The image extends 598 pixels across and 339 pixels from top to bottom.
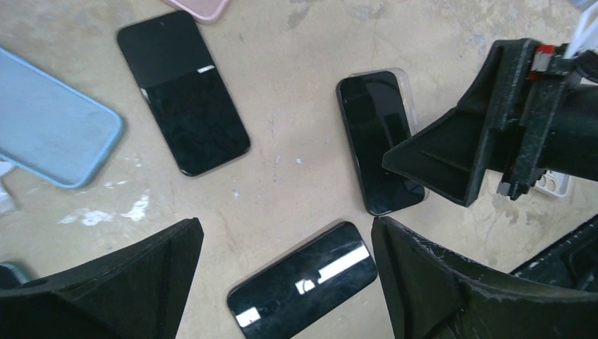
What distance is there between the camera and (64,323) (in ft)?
0.206

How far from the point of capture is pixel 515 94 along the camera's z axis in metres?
0.169

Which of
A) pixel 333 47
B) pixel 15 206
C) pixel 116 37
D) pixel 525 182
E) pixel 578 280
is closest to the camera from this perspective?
pixel 525 182

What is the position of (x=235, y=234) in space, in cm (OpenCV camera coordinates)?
(-6.6, 6.0, 29.1)

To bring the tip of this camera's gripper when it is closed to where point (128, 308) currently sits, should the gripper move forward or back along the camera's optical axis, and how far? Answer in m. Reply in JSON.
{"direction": "back", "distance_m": 0.063}

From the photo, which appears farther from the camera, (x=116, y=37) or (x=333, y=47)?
(x=333, y=47)

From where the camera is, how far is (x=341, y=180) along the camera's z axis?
12.68 inches

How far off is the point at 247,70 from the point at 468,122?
0.678ft

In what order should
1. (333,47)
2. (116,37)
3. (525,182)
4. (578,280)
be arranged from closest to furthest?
1. (525,182)
2. (116,37)
3. (333,47)
4. (578,280)

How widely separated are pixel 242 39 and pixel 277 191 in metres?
0.157

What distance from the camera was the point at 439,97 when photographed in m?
0.360

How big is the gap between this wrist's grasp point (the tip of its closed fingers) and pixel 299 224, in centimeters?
16.2

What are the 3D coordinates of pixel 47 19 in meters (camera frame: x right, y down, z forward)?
(-0.222, -0.132, 0.260)

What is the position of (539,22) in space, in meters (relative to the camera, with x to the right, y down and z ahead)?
(0.320, -0.203, 0.407)

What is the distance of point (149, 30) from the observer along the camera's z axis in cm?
27.3

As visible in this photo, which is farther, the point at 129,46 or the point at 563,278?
the point at 563,278

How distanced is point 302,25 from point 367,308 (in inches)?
12.19

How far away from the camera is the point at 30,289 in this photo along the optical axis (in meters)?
0.063

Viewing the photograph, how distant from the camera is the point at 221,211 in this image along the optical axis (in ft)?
0.948

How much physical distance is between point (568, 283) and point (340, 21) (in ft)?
1.440

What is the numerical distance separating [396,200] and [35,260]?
1.085ft

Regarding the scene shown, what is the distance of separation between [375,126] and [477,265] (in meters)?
0.245

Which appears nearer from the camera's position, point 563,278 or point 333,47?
point 333,47

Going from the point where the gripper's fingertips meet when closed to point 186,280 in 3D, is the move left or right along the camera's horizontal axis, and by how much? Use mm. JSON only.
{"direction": "left", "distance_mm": 42}

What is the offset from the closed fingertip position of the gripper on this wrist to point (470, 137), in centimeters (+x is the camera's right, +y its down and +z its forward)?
(11.6, -4.8, 4.7)

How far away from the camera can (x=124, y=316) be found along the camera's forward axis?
8.3 centimetres

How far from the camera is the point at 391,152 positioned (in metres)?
0.246
